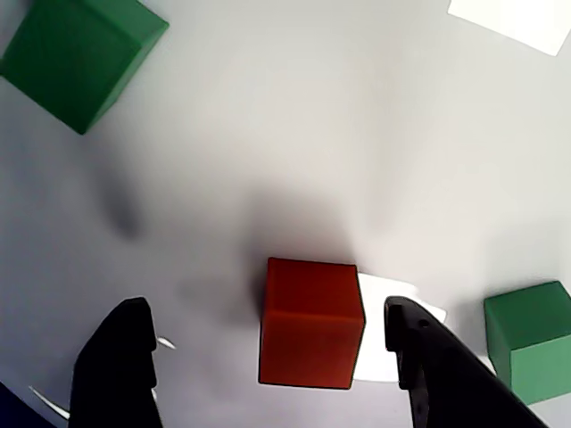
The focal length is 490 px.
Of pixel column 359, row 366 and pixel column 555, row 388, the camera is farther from pixel column 359, row 366.
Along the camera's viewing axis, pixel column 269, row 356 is 104 mm out.
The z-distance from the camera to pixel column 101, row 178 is 104 mm.
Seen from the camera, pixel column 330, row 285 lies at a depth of 110 mm.
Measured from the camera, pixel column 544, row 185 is 109 mm away.
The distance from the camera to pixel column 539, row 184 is 108 mm.
